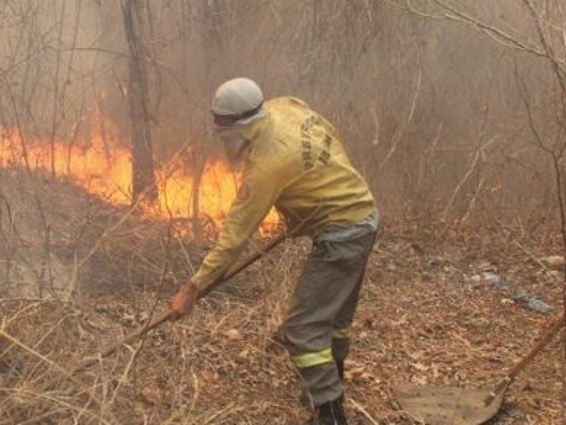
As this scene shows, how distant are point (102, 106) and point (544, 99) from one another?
4904 mm

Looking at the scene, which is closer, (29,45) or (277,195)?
(277,195)

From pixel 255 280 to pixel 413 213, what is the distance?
275 centimetres

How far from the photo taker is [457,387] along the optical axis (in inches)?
218

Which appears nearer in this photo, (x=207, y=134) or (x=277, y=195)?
(x=277, y=195)

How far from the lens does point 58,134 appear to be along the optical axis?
9619 millimetres

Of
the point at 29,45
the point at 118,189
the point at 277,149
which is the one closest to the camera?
the point at 277,149

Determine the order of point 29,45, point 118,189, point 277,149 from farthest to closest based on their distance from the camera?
point 118,189, point 29,45, point 277,149

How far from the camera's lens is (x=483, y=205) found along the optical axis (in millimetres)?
9630

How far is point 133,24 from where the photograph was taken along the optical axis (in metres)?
8.46

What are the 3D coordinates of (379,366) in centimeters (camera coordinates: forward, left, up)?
(595, -63, -100)

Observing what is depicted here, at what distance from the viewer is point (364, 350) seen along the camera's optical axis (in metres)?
6.21

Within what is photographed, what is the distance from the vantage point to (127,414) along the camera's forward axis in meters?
4.55

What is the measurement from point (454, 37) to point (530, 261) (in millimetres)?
4393

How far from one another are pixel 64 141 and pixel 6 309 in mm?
4731

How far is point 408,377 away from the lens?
583 centimetres

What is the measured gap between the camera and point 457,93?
10.9m

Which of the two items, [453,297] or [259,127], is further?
[453,297]

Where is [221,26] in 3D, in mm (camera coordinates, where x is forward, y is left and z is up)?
(8959, 609, 1852)

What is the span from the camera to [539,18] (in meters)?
3.87

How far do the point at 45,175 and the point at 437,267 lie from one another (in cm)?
363

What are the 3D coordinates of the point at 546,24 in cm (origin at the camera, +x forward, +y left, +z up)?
(403, -120, 86)

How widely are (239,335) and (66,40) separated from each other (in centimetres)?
730
